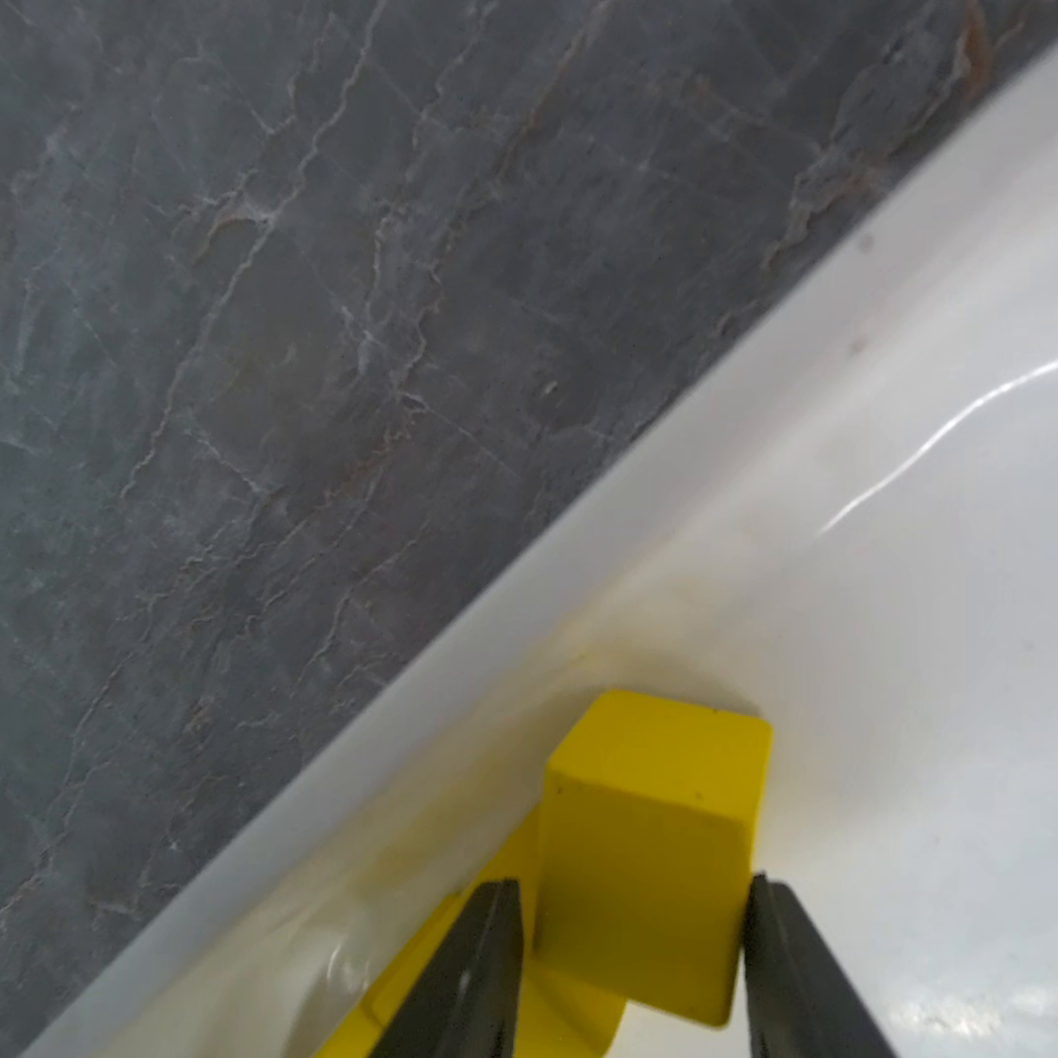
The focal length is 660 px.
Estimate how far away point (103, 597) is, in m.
0.155
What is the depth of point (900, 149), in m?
0.097
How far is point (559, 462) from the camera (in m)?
0.118
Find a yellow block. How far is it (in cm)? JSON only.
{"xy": [659, 770], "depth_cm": 9.2}
